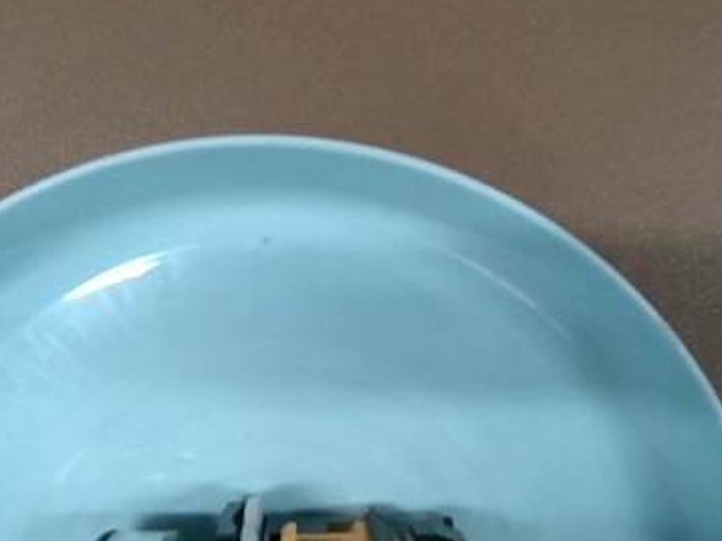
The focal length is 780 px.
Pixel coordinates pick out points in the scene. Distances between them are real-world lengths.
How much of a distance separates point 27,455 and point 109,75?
74mm

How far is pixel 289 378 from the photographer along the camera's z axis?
0.474ft

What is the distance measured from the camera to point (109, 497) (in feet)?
0.470

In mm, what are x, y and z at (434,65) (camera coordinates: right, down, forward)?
(14, -39, 155)

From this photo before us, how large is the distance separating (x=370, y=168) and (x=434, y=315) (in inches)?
1.16

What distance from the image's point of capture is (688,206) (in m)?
0.158

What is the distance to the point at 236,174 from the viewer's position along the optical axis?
0.453ft

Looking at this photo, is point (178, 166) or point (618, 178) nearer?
point (178, 166)

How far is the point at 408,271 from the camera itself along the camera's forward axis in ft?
0.469

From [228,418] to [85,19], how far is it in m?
0.081

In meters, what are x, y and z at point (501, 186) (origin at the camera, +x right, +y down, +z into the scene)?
(0.027, -0.016, 0.156)

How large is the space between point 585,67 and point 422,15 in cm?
3.4

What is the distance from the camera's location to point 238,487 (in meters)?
0.144

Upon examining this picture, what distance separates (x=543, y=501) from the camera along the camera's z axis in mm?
146

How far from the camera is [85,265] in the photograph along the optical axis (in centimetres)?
13.9

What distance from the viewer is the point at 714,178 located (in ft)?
0.519

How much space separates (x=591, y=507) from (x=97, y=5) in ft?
0.440

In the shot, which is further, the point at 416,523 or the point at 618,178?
the point at 618,178

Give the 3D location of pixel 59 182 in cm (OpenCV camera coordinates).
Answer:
(-5.2, -1.5, 13.3)
